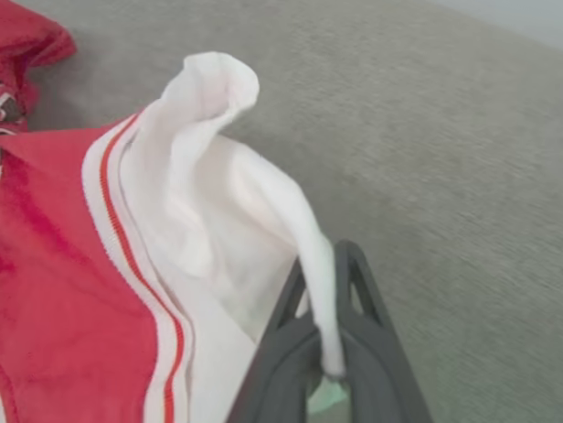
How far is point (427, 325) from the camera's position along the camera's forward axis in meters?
0.204

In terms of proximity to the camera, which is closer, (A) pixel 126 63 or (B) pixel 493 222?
(B) pixel 493 222

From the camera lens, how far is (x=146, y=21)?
1.092ft

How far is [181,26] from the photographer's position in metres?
0.325

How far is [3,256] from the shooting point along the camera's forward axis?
22.2 cm

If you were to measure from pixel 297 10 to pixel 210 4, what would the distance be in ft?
0.220

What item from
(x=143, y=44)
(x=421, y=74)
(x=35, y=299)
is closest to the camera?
(x=35, y=299)

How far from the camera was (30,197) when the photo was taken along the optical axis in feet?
0.718

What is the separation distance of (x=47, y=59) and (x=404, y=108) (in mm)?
241

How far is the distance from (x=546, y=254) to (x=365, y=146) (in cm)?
10.7

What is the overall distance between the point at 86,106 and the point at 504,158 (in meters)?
0.257

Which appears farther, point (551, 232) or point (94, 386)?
point (551, 232)

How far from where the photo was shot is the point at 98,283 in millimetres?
200

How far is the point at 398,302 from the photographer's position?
8.26 inches

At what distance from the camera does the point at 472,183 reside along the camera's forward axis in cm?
23.5

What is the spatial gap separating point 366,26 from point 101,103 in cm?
18.5

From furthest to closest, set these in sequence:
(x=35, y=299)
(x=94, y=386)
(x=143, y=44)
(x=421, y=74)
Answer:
1. (x=143, y=44)
2. (x=421, y=74)
3. (x=35, y=299)
4. (x=94, y=386)

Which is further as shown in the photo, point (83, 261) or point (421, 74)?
point (421, 74)

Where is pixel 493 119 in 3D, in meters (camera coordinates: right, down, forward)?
(0.125, -0.054, 0.255)

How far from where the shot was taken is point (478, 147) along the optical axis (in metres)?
0.245

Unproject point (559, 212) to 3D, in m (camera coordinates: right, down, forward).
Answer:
(0.142, 0.001, 0.222)

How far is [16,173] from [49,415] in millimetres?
109

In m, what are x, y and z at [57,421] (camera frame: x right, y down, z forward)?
(-0.087, 0.081, 0.190)
